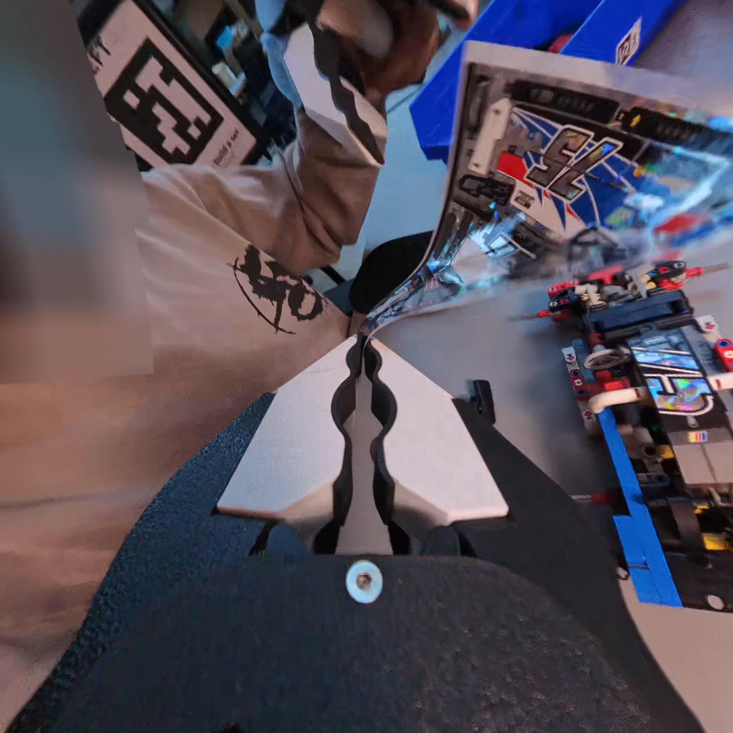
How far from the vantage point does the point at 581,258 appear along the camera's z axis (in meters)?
0.087

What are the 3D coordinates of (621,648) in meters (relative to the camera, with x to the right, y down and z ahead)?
(0.038, 0.042, 0.046)

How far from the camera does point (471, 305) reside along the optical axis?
348 mm

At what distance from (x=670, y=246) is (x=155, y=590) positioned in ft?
0.431

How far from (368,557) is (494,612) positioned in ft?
0.067

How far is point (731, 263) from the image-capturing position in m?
0.227

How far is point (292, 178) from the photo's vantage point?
38.5 centimetres

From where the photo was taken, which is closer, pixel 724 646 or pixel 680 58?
pixel 724 646

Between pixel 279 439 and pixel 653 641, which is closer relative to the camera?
pixel 279 439

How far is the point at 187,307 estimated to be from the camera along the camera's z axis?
0.308 m

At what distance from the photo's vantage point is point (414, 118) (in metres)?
0.454

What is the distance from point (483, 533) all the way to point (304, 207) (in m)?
0.429

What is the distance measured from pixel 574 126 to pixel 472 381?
0.814 feet

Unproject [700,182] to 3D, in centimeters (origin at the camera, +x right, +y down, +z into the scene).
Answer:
(7.5, -4.2, 6.9)

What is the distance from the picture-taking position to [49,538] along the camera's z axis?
0.665 feet

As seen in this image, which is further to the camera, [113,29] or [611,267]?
[113,29]

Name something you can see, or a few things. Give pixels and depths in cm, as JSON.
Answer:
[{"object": "half-built car", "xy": [650, 396], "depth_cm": 16.8}]

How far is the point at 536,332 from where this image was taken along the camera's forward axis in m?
0.290
